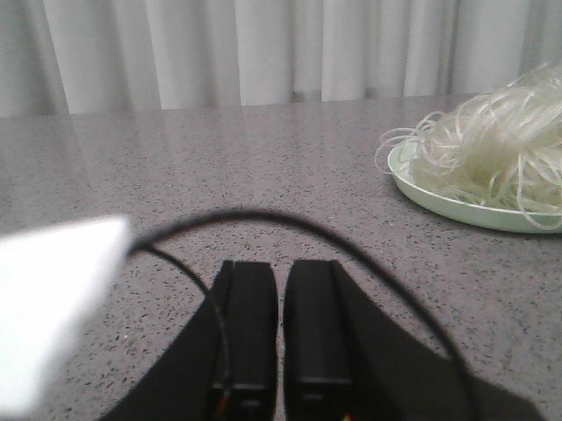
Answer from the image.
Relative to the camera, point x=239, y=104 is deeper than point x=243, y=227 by 39.1 centimeters.
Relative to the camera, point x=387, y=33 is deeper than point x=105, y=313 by 44.1 centimeters.
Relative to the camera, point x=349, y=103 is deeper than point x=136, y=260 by 37.5 centimeters.
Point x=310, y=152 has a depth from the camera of 47.0 centimeters.
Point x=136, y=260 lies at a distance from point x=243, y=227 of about 7.8 centimeters.
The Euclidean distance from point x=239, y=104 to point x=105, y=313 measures 51.8 centimeters.
